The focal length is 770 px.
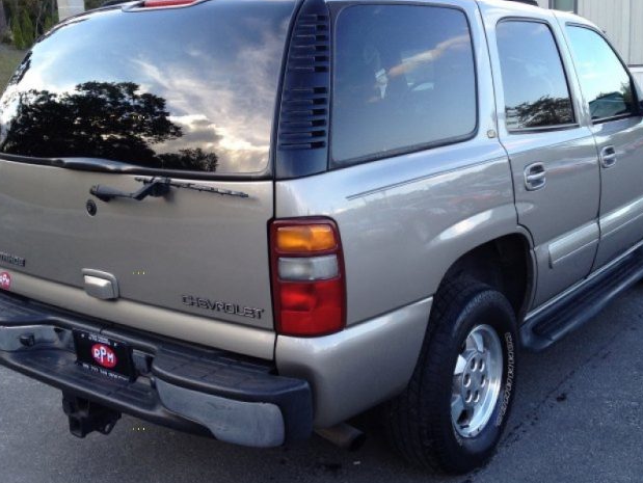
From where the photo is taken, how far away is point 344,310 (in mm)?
2551

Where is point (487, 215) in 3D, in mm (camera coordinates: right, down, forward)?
(693, -108, 3173)

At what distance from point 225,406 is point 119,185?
2.91 ft

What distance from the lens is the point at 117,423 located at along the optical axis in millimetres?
3874

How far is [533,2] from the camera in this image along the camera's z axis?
4056 millimetres

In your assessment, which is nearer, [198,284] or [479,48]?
[198,284]

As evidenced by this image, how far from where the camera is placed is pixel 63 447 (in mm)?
3652

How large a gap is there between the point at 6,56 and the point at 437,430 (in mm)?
35392

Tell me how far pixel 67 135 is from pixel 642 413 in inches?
115

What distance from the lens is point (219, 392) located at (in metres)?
2.49

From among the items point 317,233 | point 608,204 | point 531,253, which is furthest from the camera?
point 608,204

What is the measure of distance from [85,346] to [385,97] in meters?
1.50

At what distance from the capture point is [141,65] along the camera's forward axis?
2.84m

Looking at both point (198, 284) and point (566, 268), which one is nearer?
point (198, 284)

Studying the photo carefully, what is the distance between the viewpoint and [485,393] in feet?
11.2

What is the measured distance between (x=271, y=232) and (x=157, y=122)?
0.63 meters

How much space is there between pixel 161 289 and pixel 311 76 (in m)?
0.93

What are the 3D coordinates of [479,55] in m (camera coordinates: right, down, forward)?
(0.69, -0.82, 3.33)

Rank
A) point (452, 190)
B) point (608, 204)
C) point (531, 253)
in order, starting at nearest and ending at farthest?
point (452, 190), point (531, 253), point (608, 204)

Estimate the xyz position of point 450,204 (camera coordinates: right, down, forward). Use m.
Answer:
(0.50, -0.15, 2.96)

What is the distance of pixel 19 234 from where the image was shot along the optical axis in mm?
3250

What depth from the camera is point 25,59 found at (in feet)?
11.3

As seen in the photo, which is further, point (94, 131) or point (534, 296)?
point (534, 296)
